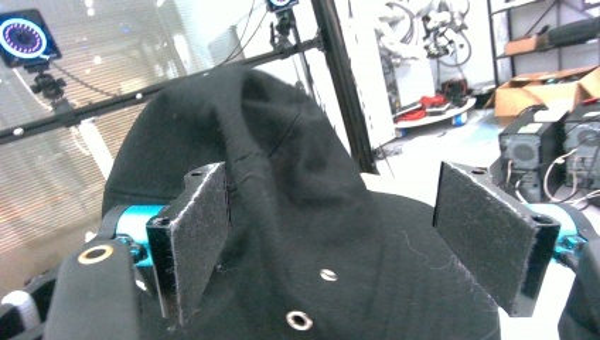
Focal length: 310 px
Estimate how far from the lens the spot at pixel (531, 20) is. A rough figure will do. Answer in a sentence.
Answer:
The spot at pixel (531, 20) has a depth from the camera of 2.7 m.
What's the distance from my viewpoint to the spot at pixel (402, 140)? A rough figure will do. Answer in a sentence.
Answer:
The camera is separated from the spot at pixel (402, 140) by 2.8 m.
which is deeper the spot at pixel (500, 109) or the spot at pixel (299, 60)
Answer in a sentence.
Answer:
As for the spot at pixel (500, 109) and the spot at pixel (299, 60), the farther away is the spot at pixel (500, 109).
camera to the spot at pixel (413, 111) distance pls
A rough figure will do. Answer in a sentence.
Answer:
The distance from the camera to the spot at pixel (413, 111) is 3.0 m.
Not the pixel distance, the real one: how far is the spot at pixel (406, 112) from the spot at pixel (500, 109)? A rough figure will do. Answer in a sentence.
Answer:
The distance separating the spot at pixel (406, 112) and the spot at pixel (500, 109) is roughly 0.8 m.
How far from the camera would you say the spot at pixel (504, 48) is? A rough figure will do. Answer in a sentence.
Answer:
The spot at pixel (504, 48) sits 2.7 m from the camera.
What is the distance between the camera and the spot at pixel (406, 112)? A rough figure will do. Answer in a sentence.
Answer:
Measured from the camera, the spot at pixel (406, 112) is 3.0 m away.
